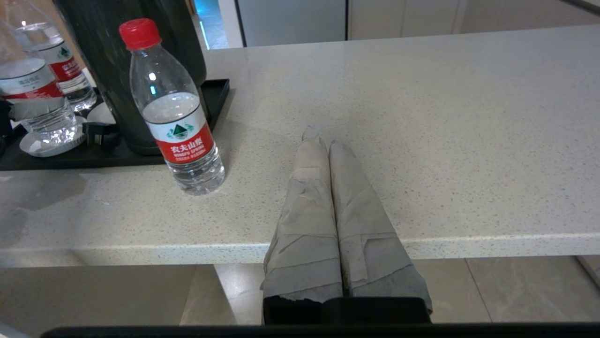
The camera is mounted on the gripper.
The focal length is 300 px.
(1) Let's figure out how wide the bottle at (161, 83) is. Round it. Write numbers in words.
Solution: six centimetres
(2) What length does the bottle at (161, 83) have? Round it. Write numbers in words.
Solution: twenty centimetres
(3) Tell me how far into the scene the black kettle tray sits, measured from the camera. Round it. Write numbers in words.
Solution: forty-seven centimetres
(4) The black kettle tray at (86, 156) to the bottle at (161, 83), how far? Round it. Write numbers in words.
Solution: twenty-seven centimetres
